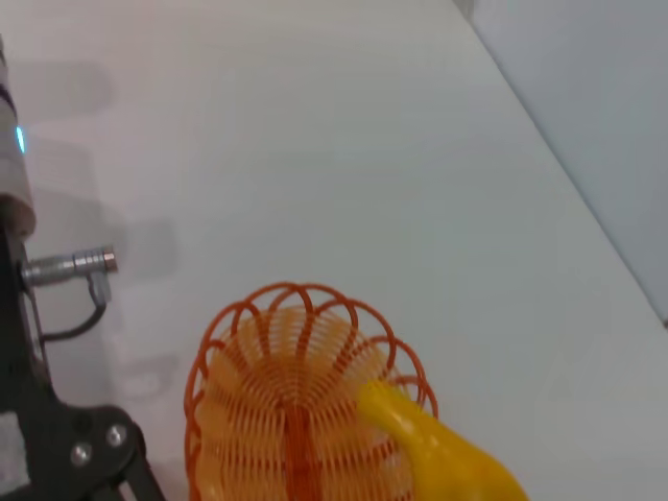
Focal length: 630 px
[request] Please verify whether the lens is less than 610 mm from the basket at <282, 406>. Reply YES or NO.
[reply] YES
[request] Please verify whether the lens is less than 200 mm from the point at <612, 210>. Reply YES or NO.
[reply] NO
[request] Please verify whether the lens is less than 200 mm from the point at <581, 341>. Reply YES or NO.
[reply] NO
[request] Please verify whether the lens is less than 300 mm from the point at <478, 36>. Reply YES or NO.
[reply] NO
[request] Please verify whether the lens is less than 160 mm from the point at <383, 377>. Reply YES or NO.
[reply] NO
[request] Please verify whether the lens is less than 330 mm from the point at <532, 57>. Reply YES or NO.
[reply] NO
